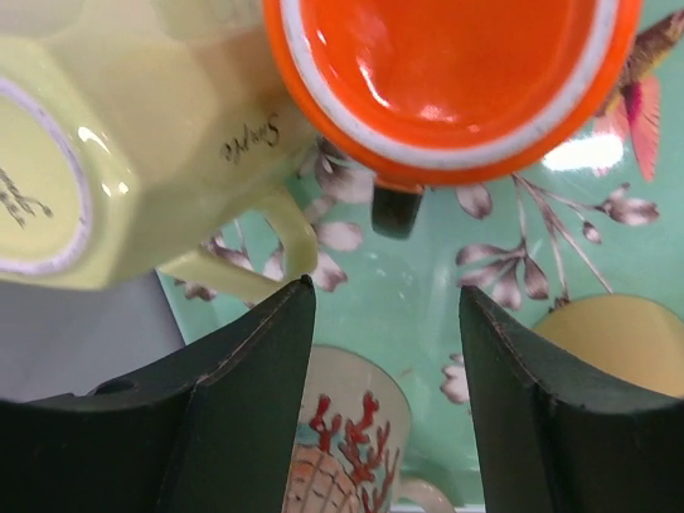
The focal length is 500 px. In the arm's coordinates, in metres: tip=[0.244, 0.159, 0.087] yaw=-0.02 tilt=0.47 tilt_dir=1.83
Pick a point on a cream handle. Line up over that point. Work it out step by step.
Cream handle: at (416, 489)
Going straight down, the gripper lands at: (414, 207)
Offset right in the picture ≈ 0.005 m
Offset up in the picture ≈ -0.156 m
Picture right, in the arm's axes = (cos(yaw), sin(yaw)) = (cos(-0.02), sin(-0.02)) = (1.000, -0.020)
Picture up, in the arm's axes = (-sin(yaw), cos(yaw)) = (0.020, 1.000)
Move = offset right · picture right + offset up · picture up = 0.005 · (1.000, -0.020) + (-0.156) · (0.020, 1.000) = (0.002, -0.156) m
New position = tip + move = (0.244, 0.159) + (0.002, -0.156) = (0.246, 0.003) m
Length of the move = √(0.002² + (-0.156)²) = 0.156 m
Lined up before moving (within 0.02 m)? 0.156 ≥ 0.02, so no
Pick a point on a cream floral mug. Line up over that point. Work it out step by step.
Cream floral mug: at (153, 121)
Going straight down, the gripper lands at: (414, 207)
Offset right in the picture ≈ -0.047 m
Offset up in the picture ≈ 0.055 m
Picture right, in the arm's axes = (cos(yaw), sin(yaw)) = (cos(-0.02), sin(-0.02)) = (1.000, -0.020)
Picture up, in the arm's axes = (-sin(yaw), cos(yaw)) = (0.020, 1.000)
Move = offset right · picture right + offset up · picture up = -0.047 · (1.000, -0.020) + 0.055 · (0.020, 1.000) = (-0.046, 0.056) m
New position = tip + move = (0.244, 0.159) + (-0.046, 0.056) = (0.198, 0.215) m
Length of the move = √((-0.046)² + 0.056²) = 0.072 m
Lined up before moving (within 0.02 m)? 0.072 ≥ 0.02, so no
